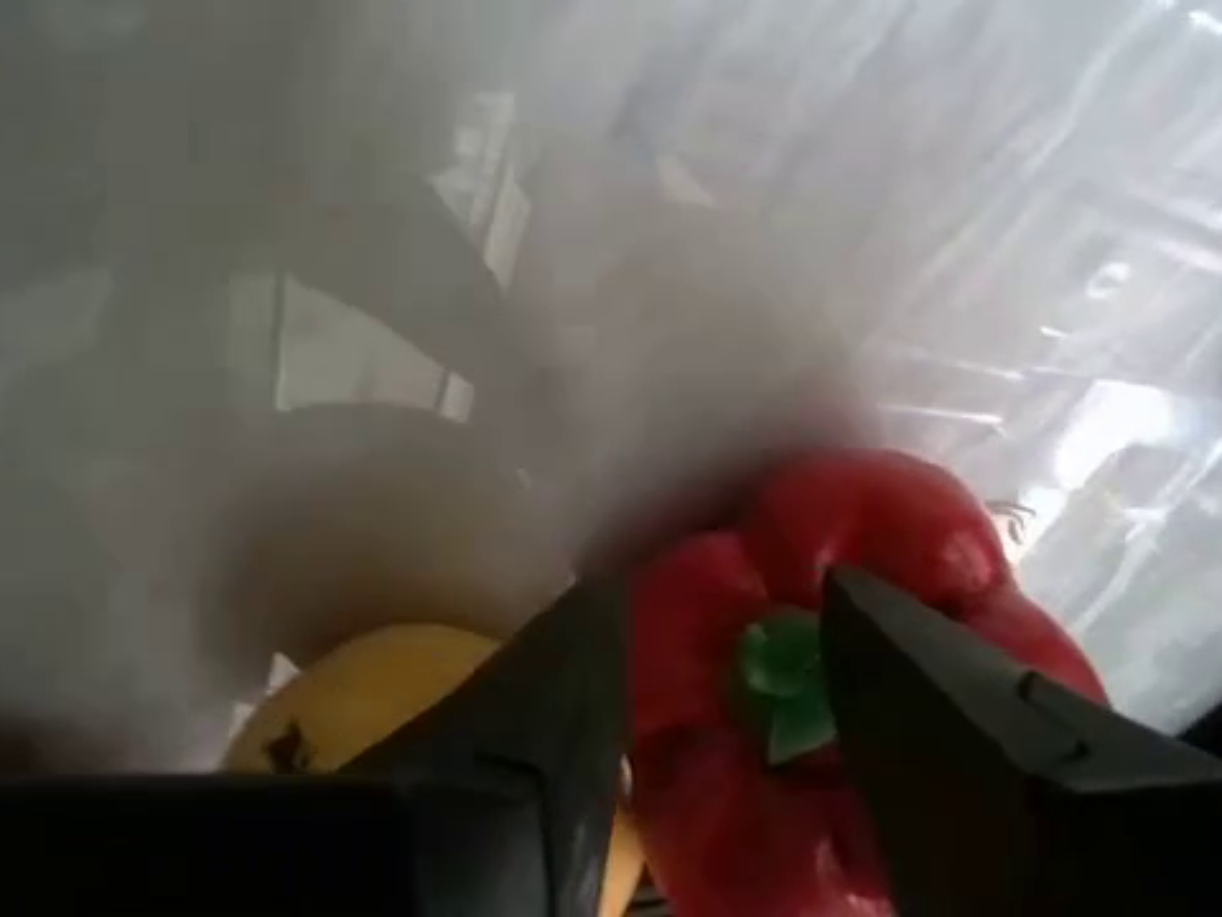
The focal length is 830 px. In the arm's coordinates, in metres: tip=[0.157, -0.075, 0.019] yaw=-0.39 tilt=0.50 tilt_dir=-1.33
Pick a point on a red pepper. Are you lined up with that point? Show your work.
Red pepper: at (701, 727)
Going straight down, the gripper lands at: (651, 449)
Offset right in the image ≈ -0.004 m
Offset up in the image ≈ -0.021 m
Image right, in the arm's axes = (cos(yaw), sin(yaw)) = (cos(-0.39), sin(-0.39)) = (0.925, -0.380)
Image up, in the arm's axes = (-sin(yaw), cos(yaw)) = (0.380, 0.925)
Move = offset right · image right + offset up · image up = -0.004 · (0.925, -0.380) + (-0.021) · (0.380, 0.925) = (-0.012, -0.018) m
New position = tip + move = (0.157, -0.075) + (-0.012, -0.018) = (0.145, -0.093) m
Distance to move = √((-0.012)² + (-0.018)²) = 0.022 m
Lined up (within 0.02 m)? 0.022 ≥ 0.02, so no
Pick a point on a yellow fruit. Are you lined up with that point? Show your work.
Yellow fruit: at (370, 701)
Going straight down, the gripper lands at: (651, 449)
Offset right in the image ≈ -0.048 m
Offset up in the image ≈ -0.012 m
Image right, in the arm's axes = (cos(yaw), sin(yaw)) = (cos(-0.39), sin(-0.39)) = (0.925, -0.380)
Image up, in the arm's axes = (-sin(yaw), cos(yaw)) = (0.380, 0.925)
Move = offset right · image right + offset up · image up = -0.048 · (0.925, -0.380) + (-0.012) · (0.380, 0.925) = (-0.049, 0.007) m
New position = tip + move = (0.157, -0.075) + (-0.049, 0.007) = (0.108, -0.068) m
Distance to move = √((-0.049)² + 0.007²) = 0.049 m
Lined up (within 0.02 m)? 0.049 ≥ 0.02, so no
